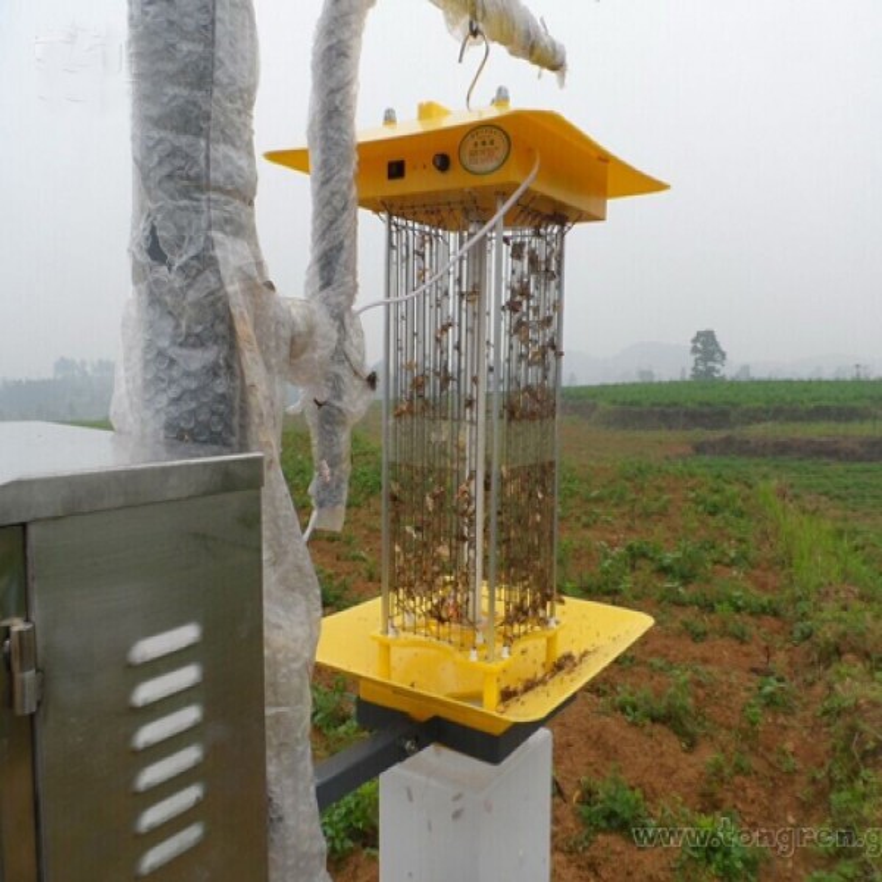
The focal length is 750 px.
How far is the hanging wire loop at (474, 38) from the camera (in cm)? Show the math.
Opposite edges: (473, 21), (466, 109)
Real size ≈ 22.1 cm
Size in the image = √((473 − 466)² + (109 − 21)²) = 88 px
Depth = focal length × real size ÷ size in the image = 750 × 22.1 ÷ 88 = 188.4 cm
